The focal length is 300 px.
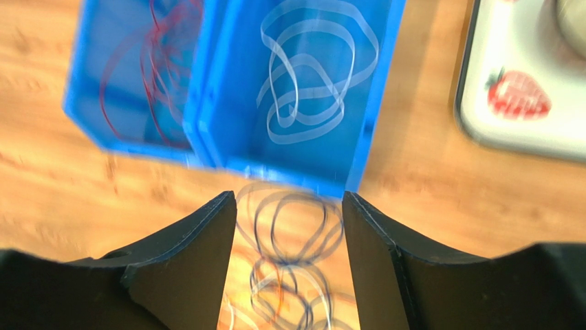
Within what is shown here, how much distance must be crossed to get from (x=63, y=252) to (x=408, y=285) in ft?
1.686

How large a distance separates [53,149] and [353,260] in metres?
0.497

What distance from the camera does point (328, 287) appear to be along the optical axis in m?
0.342

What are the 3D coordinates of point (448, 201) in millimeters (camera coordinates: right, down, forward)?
(173, 42, 320)

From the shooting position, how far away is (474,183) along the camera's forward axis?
1.036 ft

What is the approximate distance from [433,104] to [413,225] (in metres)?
0.136

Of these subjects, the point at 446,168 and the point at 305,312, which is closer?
the point at 446,168

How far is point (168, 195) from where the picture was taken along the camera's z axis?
0.392m

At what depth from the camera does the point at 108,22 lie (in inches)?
12.80

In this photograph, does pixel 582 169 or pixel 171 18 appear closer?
pixel 582 169

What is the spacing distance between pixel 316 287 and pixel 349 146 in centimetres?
16.9

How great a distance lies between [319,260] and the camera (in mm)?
346

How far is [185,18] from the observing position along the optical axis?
15.61 inches

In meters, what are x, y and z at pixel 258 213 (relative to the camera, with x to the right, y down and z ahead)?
(-0.038, 0.062, 0.365)

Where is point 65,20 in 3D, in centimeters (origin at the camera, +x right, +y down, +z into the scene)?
(-34.0, -21.6, 44.5)

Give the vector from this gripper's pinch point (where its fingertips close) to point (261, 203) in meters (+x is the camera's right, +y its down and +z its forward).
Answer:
(-0.033, 0.032, 0.215)

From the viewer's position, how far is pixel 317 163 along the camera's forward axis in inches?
13.82

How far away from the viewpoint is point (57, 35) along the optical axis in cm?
44.7

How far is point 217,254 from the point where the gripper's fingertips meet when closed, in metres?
0.050

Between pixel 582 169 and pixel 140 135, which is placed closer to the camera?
pixel 582 169

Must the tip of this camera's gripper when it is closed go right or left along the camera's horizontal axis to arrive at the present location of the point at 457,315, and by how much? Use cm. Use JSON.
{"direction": "right", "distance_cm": 3.0}

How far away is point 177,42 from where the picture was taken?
1.304 feet

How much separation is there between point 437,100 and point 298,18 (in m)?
0.192

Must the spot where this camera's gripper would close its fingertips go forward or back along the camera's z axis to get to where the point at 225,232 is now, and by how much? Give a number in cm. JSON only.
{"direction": "back", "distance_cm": 2.5}

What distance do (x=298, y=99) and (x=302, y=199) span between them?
0.395ft
